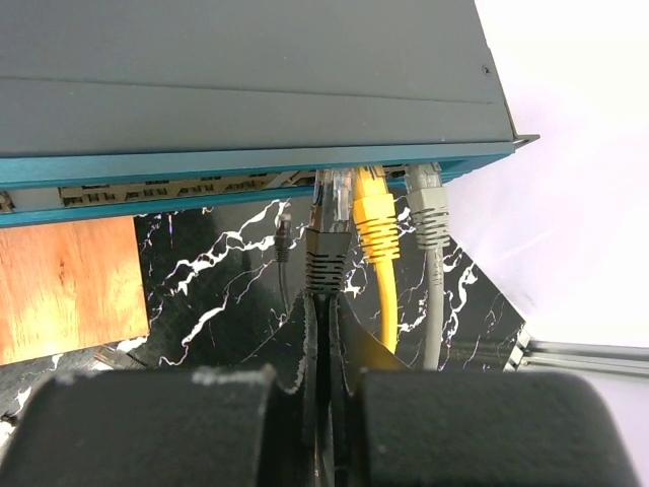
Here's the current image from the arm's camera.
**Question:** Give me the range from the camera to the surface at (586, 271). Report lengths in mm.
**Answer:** 434 mm

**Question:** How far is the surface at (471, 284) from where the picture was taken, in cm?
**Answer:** 53.6 cm

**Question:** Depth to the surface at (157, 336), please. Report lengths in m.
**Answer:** 0.361 m

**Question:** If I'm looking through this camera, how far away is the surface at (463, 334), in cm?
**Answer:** 51.7 cm

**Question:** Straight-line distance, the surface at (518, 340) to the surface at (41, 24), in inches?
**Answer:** 24.5 in

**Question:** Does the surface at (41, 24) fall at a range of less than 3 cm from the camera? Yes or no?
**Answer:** No

